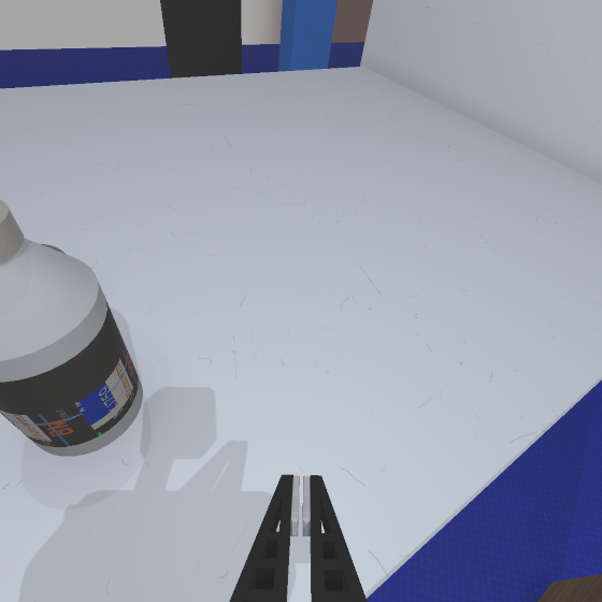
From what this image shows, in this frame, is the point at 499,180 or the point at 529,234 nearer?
the point at 529,234

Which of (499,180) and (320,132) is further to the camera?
(320,132)

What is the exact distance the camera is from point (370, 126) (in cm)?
62.0

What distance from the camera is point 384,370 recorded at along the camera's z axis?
0.919ft

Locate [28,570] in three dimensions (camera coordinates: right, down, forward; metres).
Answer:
(-0.135, 0.133, 0.176)

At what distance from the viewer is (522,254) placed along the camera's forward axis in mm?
409

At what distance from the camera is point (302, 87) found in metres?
0.719

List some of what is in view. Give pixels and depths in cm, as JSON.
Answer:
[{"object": "bottle", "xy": [60, 349], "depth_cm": 15.4}]

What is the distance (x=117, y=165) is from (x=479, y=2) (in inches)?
26.30

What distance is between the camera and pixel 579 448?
1222 mm

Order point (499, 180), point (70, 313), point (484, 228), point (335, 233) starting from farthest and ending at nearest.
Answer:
point (499, 180)
point (484, 228)
point (335, 233)
point (70, 313)

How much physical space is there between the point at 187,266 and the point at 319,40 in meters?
1.553

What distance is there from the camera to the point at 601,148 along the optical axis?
0.551m

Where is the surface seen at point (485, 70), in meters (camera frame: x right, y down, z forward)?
(0.336, -0.421, 0.651)

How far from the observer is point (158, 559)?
18.5 centimetres

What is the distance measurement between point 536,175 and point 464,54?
0.974 feet

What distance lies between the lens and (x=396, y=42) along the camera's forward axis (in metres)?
0.782

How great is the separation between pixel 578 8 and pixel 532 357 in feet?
1.833
